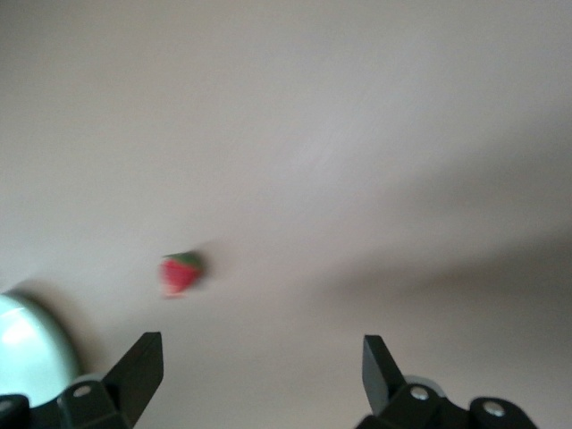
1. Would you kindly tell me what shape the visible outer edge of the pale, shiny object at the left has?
Curved and rounded
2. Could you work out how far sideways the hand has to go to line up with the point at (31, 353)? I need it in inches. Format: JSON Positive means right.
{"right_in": -11.4}
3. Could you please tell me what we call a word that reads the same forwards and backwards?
A palindrome
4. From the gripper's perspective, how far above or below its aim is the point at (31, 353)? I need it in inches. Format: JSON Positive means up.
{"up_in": -5.1}
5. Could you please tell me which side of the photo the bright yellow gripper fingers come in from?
The bottom, but they're black, not yellow.
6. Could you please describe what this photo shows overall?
A plain, pale grey surface fills most of the view, with a small red and green object resting on it and part of a shiny, pale green object at the lower left. Two black gripper fingers reach in from the bottom edge, and soft shadows fall across the right side. The picture is somewhat blurry.
